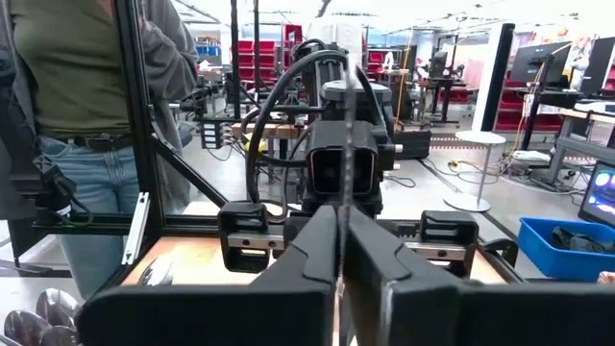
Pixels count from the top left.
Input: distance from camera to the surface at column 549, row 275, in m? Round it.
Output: 1.90 metres
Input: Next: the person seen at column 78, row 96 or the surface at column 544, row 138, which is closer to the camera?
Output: The person seen at column 78, row 96
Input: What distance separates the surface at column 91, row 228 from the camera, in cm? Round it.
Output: 71 centimetres
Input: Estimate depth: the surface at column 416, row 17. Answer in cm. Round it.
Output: 485 centimetres
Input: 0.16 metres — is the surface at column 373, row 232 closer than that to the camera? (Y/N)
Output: Y
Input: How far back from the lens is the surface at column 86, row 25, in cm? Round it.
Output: 75 centimetres
